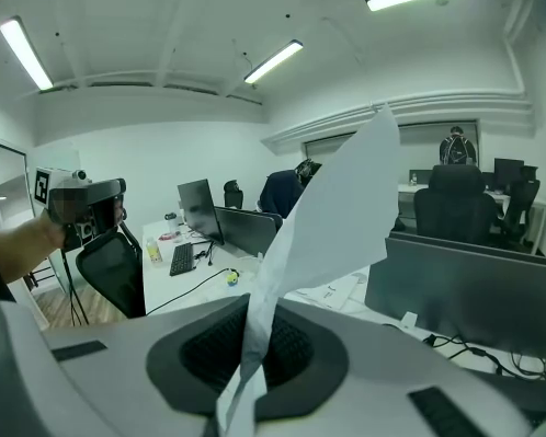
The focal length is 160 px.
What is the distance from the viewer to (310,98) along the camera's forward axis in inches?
125.37

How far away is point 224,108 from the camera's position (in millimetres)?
3341

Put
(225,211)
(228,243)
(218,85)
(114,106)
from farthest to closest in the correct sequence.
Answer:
(218,85)
(114,106)
(228,243)
(225,211)

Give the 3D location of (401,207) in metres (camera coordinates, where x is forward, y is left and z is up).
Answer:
(2.816, -2.478, 0.187)

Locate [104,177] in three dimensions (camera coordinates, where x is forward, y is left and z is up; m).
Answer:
(1.868, 2.740, 0.653)

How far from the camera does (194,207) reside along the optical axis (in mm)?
1006

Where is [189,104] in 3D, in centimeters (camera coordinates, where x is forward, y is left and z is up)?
(278.4, 172.3, 242.8)

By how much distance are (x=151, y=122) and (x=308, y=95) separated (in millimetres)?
3349

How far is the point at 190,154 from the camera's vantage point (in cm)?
289.1

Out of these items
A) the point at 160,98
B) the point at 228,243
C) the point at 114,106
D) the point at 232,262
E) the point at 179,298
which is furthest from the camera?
the point at 160,98

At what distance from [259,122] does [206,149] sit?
180.4cm

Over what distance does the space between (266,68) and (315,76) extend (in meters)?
1.563

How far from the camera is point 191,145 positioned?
2.885m

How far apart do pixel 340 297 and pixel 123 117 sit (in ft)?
12.532

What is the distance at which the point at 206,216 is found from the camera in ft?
2.937

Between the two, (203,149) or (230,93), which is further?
(230,93)

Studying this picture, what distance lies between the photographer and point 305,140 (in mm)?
3915

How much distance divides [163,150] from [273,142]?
2868 millimetres

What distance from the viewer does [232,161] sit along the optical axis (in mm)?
3550

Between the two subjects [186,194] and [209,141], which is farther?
[209,141]

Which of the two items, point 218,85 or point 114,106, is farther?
point 218,85

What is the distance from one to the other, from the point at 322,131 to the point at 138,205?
4008 millimetres

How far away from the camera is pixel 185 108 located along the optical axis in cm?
274.6
